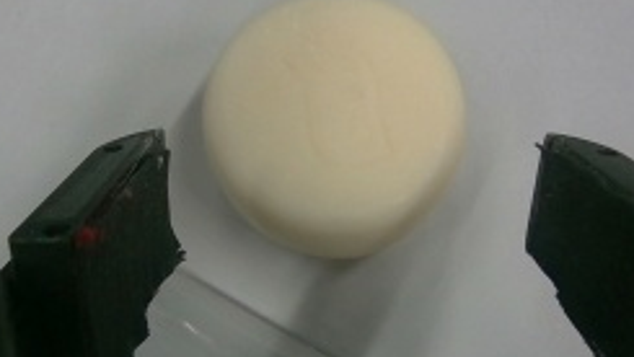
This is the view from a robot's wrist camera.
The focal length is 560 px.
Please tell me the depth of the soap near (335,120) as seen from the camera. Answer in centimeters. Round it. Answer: Roughly 13 cm.
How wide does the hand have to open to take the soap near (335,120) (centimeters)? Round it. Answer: 6 cm
